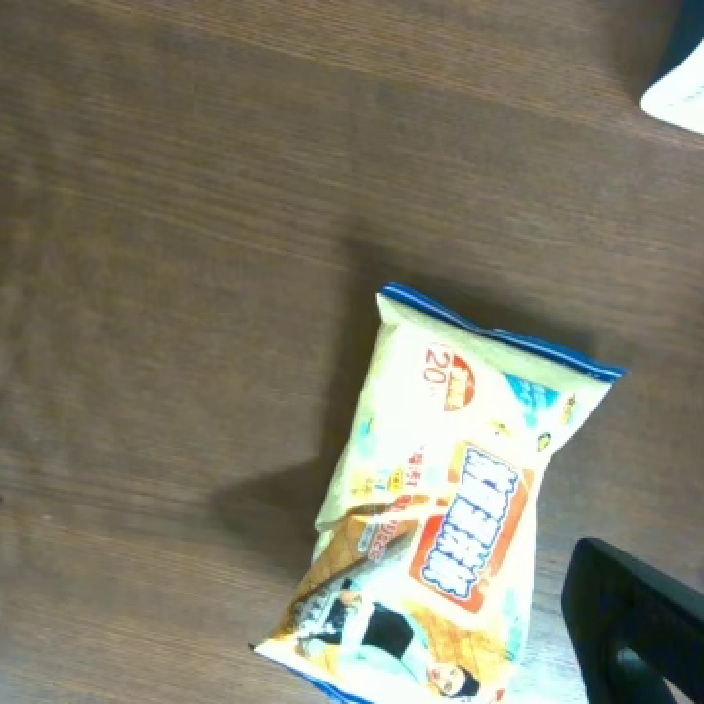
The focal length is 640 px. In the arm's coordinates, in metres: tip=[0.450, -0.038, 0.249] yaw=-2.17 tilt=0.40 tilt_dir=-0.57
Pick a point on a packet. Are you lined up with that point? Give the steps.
Packet: pixel (401, 626)
Spot straight below the gripper: (260, 387)
Error right in the image ≈ 0.071 m
Error up in the image ≈ -0.111 m
Image right, in the arm's axes = (cos(yaw), sin(yaw)) = (cos(-2.17), sin(-2.17)) = (-0.564, -0.826)
Image up, in the arm's axes = (-sin(yaw), cos(yaw)) = (0.826, -0.564)
Move = error right × image right + error up × image up = 0.071 × (-0.564, -0.826) + (-0.111) × (0.826, -0.564) = (-0.132, 0.004) m
Goal = tip + move = (0.450, -0.038) + (-0.132, 0.004) = (0.318, -0.034) m
Length of the move = √((-0.132)² + 0.004²) = 0.132 m
Lined up (within 0.02 m)? 0.132 ≥ 0.02, so no
